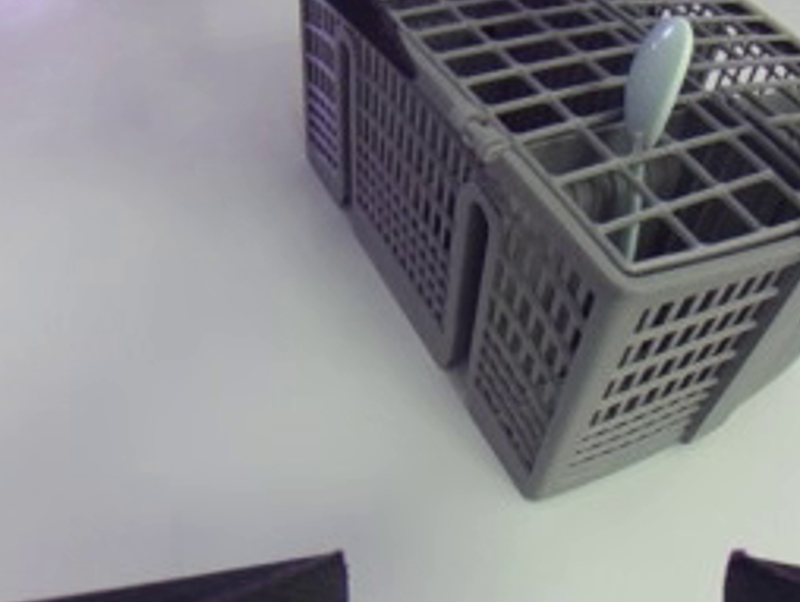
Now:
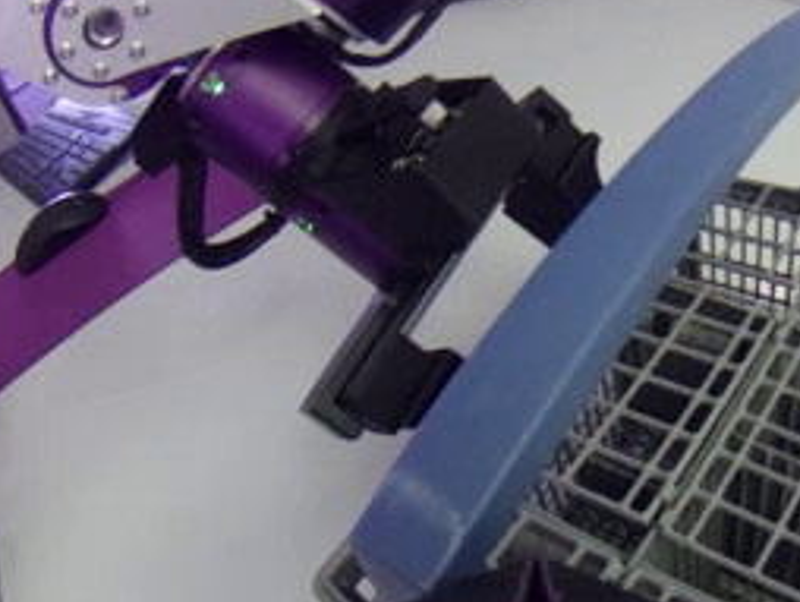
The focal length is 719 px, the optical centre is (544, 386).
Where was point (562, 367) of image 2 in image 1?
moved
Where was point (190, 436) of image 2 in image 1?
[9, 98]
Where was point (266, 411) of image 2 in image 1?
[85, 83]
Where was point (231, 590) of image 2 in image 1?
out of view
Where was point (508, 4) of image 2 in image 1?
out of view
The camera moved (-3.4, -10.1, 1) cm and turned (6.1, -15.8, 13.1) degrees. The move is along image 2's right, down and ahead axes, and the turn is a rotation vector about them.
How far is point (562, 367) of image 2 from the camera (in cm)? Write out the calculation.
Match in image 1: it moved, so can't triangulate
Estimated depth: about 9.4 cm
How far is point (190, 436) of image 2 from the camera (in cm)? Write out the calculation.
Match in image 1: (9, 98)
Lens distortion: too large to triangulate
Estimated depth: about 41.0 cm
